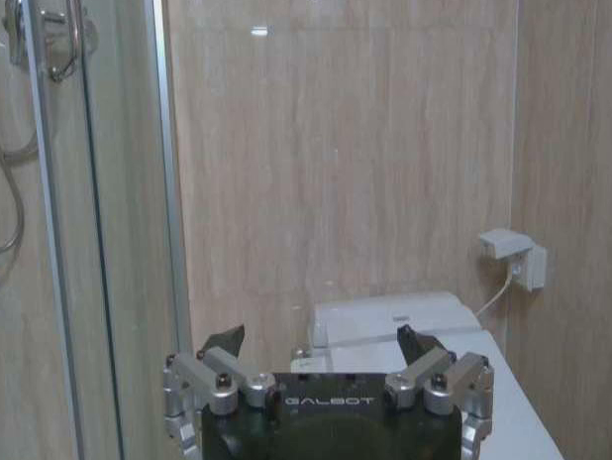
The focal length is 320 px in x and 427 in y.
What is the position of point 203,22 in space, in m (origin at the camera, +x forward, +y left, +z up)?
(0.936, 0.299, 0.452)

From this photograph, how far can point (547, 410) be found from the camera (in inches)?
37.39

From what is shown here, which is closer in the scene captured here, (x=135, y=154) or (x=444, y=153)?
(x=135, y=154)

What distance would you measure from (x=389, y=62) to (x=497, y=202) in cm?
50.6

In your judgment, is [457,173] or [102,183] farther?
[457,173]

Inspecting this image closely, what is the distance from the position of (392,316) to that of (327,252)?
0.917ft

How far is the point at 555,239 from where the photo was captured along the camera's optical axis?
0.909 m

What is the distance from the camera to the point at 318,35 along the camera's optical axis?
95.9 centimetres

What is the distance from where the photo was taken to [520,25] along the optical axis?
1.003 metres

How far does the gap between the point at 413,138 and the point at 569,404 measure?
2.356 feet

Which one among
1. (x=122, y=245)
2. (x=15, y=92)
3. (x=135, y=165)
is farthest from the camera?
(x=15, y=92)

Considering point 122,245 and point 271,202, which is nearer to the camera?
point 122,245

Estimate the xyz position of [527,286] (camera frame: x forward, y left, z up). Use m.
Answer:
(0.965, -0.672, -0.128)

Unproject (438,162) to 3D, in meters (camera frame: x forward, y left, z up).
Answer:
(1.040, -0.426, 0.165)

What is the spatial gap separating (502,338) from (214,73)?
114.8 cm

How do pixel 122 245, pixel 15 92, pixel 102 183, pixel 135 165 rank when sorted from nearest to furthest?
pixel 102 183, pixel 122 245, pixel 135 165, pixel 15 92

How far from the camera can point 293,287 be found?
40.18 inches

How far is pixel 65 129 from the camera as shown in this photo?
0.589 meters

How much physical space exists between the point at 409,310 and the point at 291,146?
49.5cm

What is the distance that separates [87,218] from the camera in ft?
1.937

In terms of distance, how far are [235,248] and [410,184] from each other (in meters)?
0.579

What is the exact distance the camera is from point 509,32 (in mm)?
1009

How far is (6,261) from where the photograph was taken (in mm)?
948
